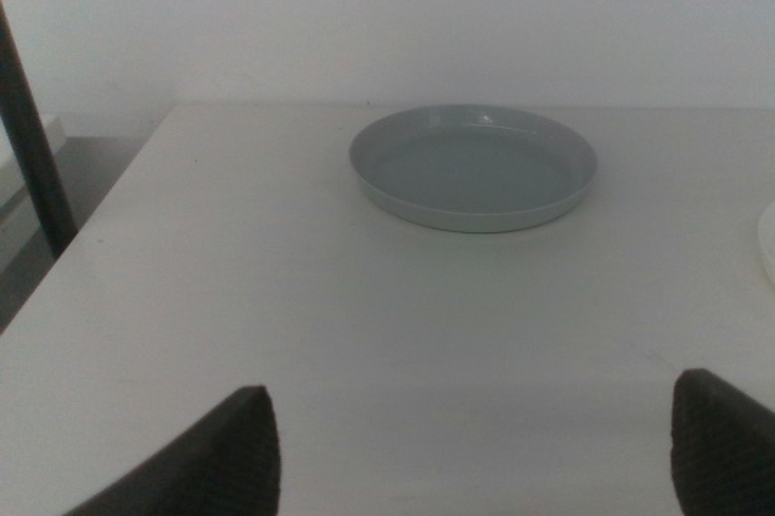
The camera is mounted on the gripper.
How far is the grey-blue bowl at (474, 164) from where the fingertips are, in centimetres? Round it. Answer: Estimated at 42 cm.
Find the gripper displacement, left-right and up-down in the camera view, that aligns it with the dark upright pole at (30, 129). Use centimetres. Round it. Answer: That's 25 cm left and 1 cm up.
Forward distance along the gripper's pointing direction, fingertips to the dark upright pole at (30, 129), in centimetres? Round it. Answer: Approx. 28 cm.
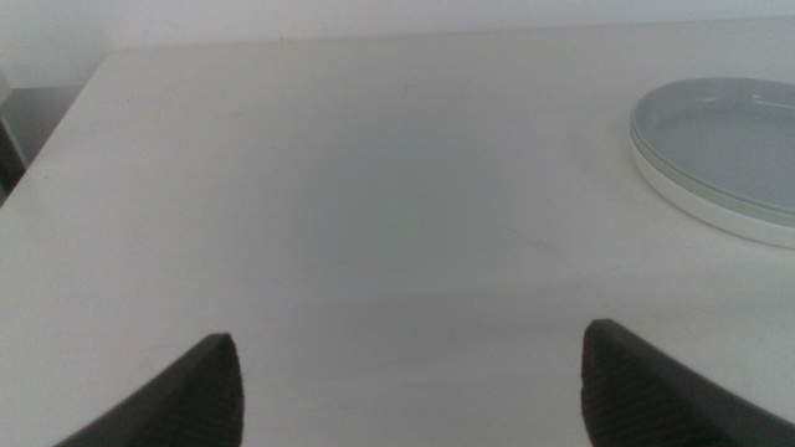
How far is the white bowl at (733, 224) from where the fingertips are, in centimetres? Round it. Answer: Estimated at 30 cm.
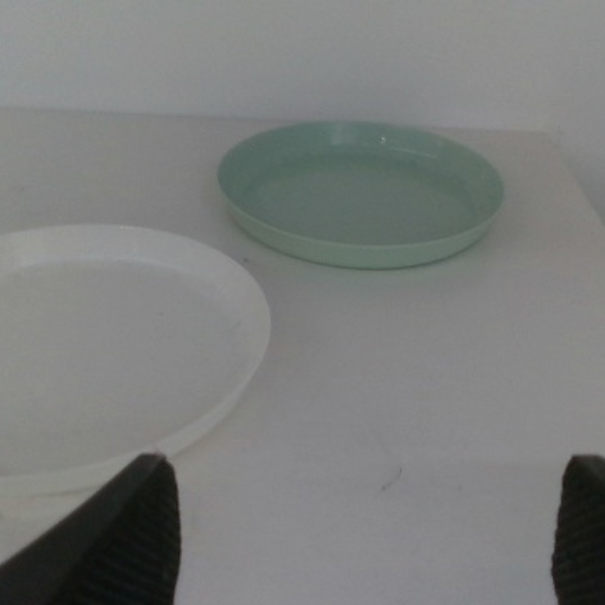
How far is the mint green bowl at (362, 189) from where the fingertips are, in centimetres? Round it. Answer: Estimated at 43 cm.
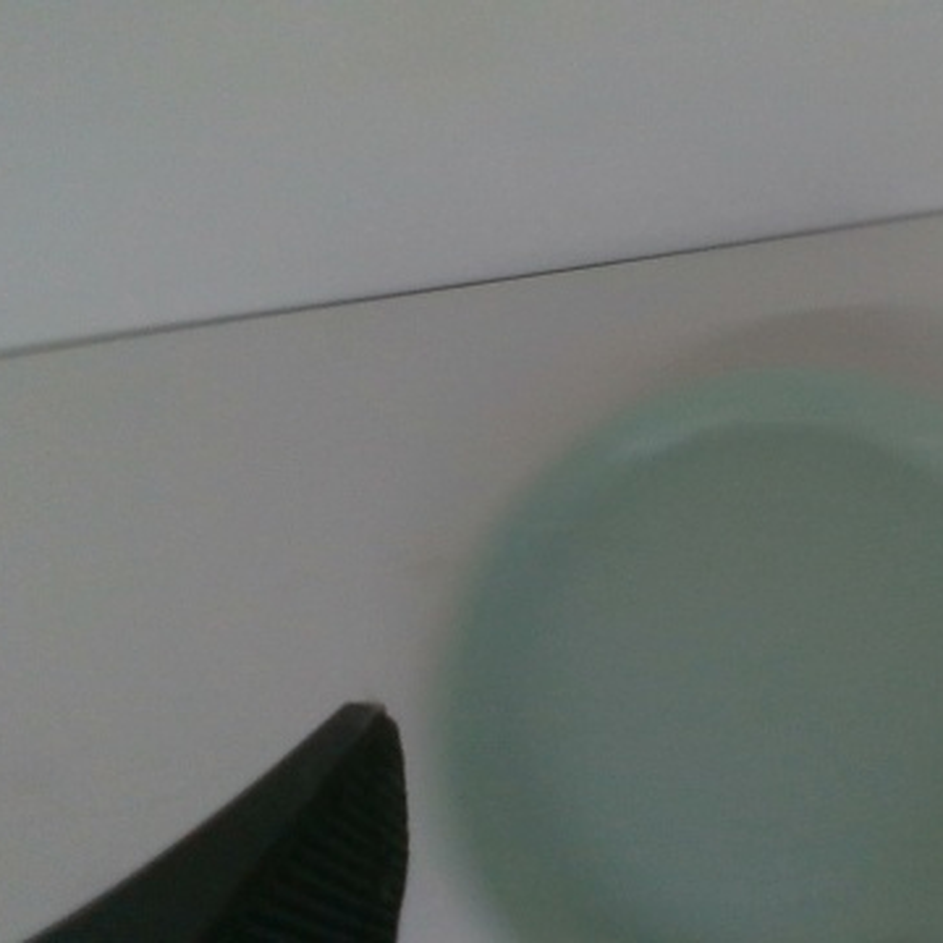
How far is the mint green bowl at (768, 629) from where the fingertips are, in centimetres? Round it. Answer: Estimated at 24 cm.
